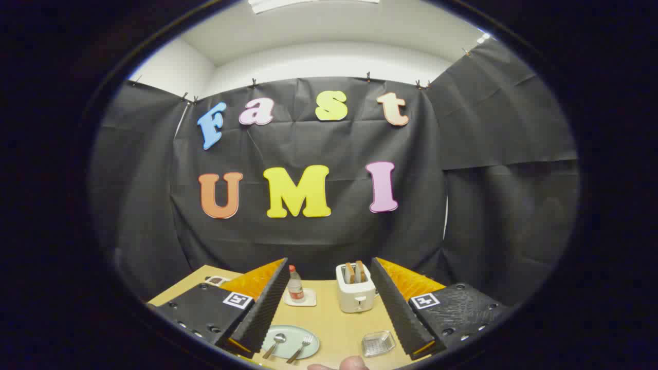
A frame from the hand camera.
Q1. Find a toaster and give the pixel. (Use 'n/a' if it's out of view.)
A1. 354,294

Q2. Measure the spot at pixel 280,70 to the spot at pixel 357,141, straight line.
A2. 910 mm

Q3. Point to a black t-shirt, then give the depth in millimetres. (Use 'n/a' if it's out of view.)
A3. n/a

